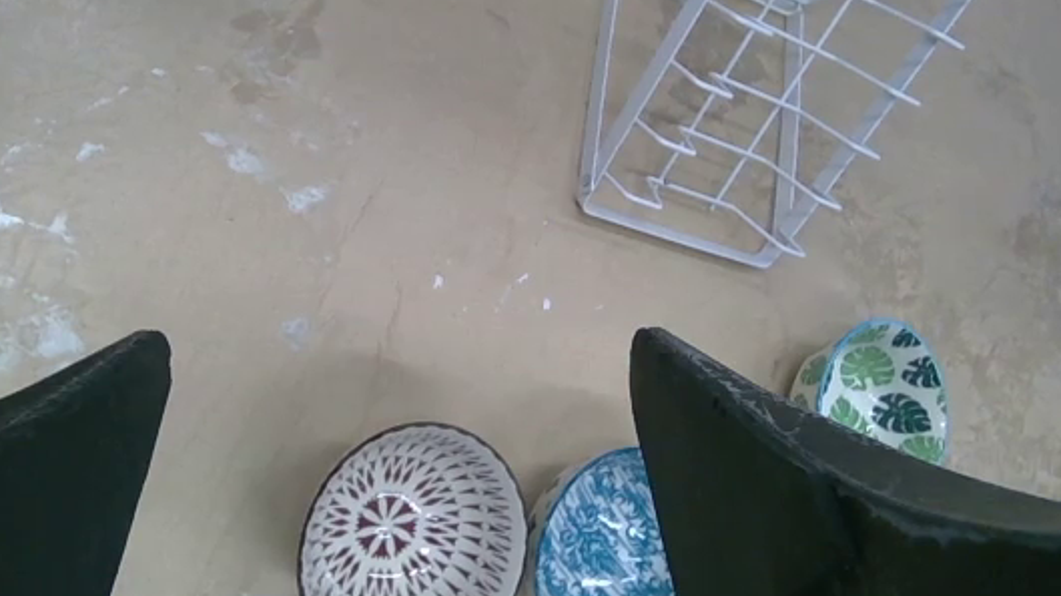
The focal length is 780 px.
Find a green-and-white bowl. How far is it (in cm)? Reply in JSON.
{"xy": [875, 384], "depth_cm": 54.3}
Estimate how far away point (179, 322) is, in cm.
38.1
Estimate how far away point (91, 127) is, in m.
0.373
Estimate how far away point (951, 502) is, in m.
0.067
